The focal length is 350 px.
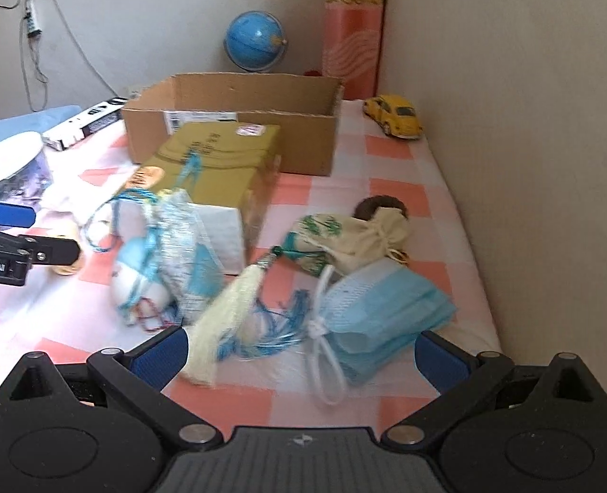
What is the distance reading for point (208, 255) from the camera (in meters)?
0.201

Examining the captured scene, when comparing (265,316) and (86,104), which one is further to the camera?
(86,104)

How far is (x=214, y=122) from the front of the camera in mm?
300

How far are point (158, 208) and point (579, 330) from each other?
0.759 feet

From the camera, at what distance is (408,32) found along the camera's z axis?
0.528 metres

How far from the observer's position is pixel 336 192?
12.76 inches

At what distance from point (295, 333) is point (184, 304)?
0.067 m

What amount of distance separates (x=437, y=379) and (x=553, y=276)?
4.60 inches

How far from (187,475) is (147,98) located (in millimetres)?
418

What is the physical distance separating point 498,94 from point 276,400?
0.274 metres

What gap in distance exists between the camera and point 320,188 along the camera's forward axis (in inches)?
12.89

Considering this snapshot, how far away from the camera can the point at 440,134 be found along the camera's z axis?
382mm

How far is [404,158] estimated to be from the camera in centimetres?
38.4

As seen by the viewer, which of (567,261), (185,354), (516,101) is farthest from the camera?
(516,101)

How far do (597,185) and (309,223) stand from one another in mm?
187

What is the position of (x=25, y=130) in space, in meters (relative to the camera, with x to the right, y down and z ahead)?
(-0.765, -0.323, 0.711)

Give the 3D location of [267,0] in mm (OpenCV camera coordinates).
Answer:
(-132, -901, 1064)

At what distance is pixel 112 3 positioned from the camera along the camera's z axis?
1030 mm

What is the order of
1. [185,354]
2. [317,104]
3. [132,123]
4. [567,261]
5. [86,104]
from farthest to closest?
[86,104]
[317,104]
[132,123]
[567,261]
[185,354]

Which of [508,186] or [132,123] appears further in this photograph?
[132,123]

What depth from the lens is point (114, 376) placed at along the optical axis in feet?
0.236

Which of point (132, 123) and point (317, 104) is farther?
point (317, 104)

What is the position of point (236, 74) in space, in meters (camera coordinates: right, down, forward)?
(-0.085, -0.220, 0.408)
